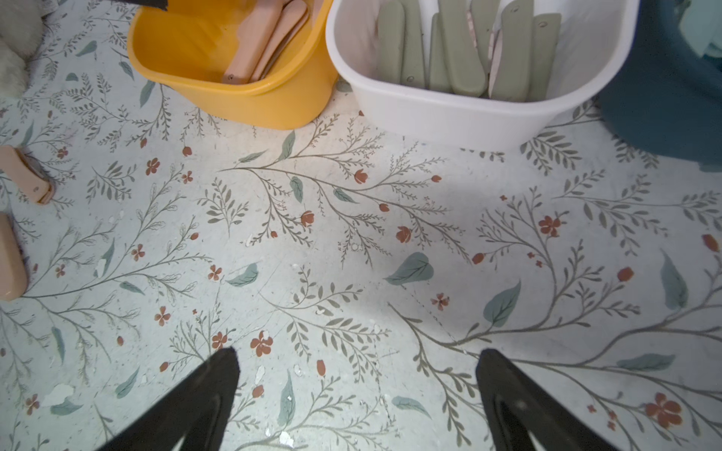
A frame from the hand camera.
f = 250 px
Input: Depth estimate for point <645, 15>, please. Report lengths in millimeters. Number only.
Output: 133
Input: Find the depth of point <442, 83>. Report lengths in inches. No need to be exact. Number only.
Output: 8
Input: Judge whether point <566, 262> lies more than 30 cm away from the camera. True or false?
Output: false
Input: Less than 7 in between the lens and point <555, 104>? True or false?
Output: true
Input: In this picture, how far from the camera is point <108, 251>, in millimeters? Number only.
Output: 238
